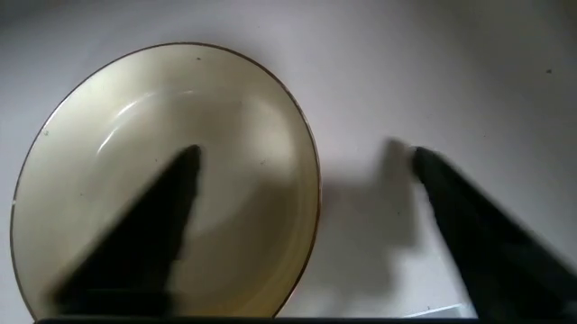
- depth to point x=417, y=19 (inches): 7
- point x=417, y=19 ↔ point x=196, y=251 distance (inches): 7
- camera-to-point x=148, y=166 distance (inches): 7
